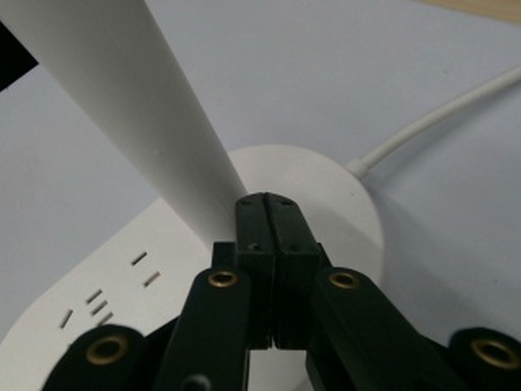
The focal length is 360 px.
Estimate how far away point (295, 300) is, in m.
0.076
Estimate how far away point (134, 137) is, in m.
0.075
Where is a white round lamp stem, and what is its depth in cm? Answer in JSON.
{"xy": [95, 41], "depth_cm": 5.8}
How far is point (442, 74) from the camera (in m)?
0.187
